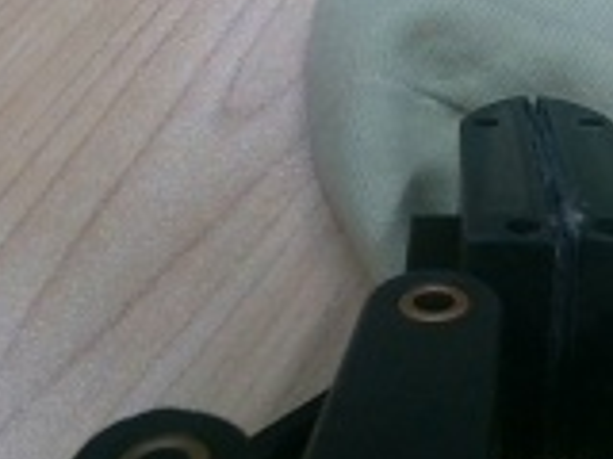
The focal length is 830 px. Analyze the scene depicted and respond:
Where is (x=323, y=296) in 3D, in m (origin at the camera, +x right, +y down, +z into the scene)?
(0.003, 0.008, 0.108)

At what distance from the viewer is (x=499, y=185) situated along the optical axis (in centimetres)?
8.2

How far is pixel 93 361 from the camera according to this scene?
0.108 metres

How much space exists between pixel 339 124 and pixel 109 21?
1.79 inches

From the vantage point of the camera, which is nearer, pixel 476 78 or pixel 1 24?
pixel 476 78

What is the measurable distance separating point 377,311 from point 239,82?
6.1 centimetres

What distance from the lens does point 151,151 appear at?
119 mm

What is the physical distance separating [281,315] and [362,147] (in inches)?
0.96

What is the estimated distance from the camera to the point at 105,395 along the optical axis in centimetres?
10.6

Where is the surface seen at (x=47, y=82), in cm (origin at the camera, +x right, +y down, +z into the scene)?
(-3.6, -2.1, 12.4)

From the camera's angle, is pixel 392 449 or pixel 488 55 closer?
pixel 392 449

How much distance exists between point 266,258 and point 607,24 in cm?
5.4

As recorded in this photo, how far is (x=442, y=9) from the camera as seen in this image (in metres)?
0.102

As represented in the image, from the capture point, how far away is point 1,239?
115 millimetres

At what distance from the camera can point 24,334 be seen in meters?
0.110

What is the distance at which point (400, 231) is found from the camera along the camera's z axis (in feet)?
0.311

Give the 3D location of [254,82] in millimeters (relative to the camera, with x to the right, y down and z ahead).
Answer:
(-7, -21, 122)

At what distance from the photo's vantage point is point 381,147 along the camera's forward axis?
98 mm

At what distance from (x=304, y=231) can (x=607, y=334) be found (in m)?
0.047

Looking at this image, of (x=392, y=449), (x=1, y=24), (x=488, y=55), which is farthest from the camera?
(x=1, y=24)

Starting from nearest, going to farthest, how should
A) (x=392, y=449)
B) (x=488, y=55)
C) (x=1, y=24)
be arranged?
1. (x=392, y=449)
2. (x=488, y=55)
3. (x=1, y=24)

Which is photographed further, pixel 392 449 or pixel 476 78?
pixel 476 78

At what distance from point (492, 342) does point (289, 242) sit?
50 millimetres
